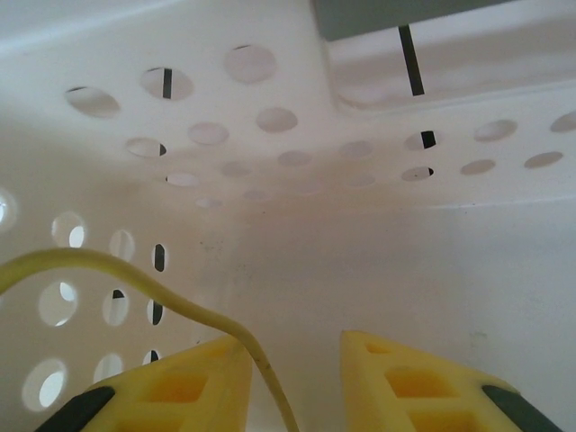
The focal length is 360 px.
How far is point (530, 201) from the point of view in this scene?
0.328 ft

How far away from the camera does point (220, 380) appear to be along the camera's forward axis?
6.6 cm

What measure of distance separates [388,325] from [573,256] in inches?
2.07

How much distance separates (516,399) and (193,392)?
0.06m

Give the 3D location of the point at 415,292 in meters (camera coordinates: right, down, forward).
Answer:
(0.037, 0.021, 0.102)

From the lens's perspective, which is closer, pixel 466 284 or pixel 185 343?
pixel 466 284

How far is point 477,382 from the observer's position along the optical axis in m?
0.06

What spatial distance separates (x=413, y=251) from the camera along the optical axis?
0.343ft

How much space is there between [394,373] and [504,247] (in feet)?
0.18

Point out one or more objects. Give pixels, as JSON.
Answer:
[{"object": "yellow cable", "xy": [108, 266]}]

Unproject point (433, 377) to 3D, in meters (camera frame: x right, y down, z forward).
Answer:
(0.028, 0.031, 0.069)

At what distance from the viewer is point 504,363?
92 millimetres

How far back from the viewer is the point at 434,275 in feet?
0.33

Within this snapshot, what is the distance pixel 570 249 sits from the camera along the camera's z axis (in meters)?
0.10

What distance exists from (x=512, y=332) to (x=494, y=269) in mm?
17

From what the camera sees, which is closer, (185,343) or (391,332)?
(391,332)

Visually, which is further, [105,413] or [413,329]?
[413,329]

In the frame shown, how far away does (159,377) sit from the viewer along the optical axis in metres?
0.07
